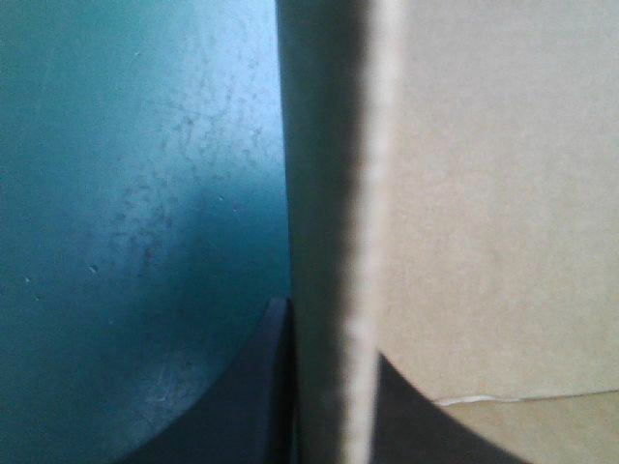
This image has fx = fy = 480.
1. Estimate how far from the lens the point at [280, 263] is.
Roughly 27.8 cm
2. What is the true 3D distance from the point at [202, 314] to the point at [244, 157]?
Roughly 9.2 cm
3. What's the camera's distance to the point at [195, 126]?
Roughly 27.1 cm
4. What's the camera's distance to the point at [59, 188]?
Roughly 24.6 cm
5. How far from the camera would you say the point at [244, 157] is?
Roughly 27.8 cm
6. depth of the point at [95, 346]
Roughly 24.4 cm
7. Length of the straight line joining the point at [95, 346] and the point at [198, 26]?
Roughly 18.4 cm
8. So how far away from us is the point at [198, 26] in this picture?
Roughly 27.8 cm
